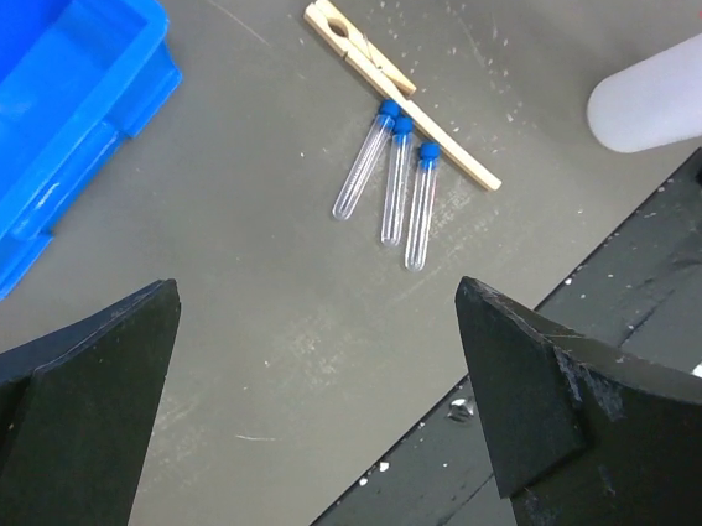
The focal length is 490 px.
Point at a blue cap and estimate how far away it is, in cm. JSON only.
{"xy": [431, 151], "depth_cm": 32.9}
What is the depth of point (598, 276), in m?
0.351
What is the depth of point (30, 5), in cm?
28.1
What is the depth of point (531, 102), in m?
0.350
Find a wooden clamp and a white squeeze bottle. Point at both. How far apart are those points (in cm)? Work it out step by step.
Wooden clamp: pixel (351, 43), depth ≈ 32.2 cm
White squeeze bottle: pixel (645, 105), depth ≈ 30.3 cm
Offset across the image ≈ 19.1 cm
Depth offset = 32.2 - 30.3 = 1.9 cm
Straight-line distance = sqrt(offset across the image^2 + depth offset^2) = sqrt(19.1^2 + 1.9^2) = 19.2 cm
